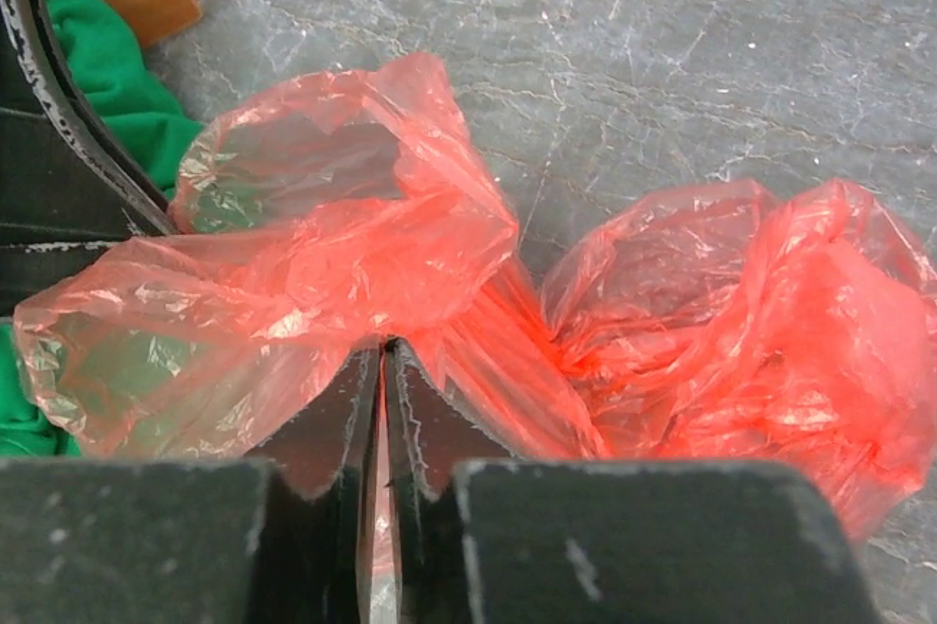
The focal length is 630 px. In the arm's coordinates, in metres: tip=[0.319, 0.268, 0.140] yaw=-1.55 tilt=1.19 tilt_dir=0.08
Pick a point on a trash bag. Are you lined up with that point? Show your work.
Trash bag: at (770, 336)
Going straight down, the gripper lands at: (430, 406)
Gap right in the image ≈ 0.130 m
Gap up in the image ≈ 0.020 m
Image right, in the arm's axes = (cos(yaw), sin(yaw)) = (cos(-1.55), sin(-1.55)) = (0.021, -1.000)
Image up, in the arm's axes = (-sin(yaw), cos(yaw)) = (1.000, 0.021)
Move = gap right × image right + gap up × image up = 0.130 × (0.021, -1.000) + 0.020 × (1.000, 0.021) = (0.023, -0.130) m
Goal = tip + move = (0.319, 0.268) + (0.023, -0.130) = (0.342, 0.138) m
Length of the move = √(0.023² + (-0.130)²) = 0.132 m
Lined up (within 0.02 m)? 0.132 ≥ 0.02, so no
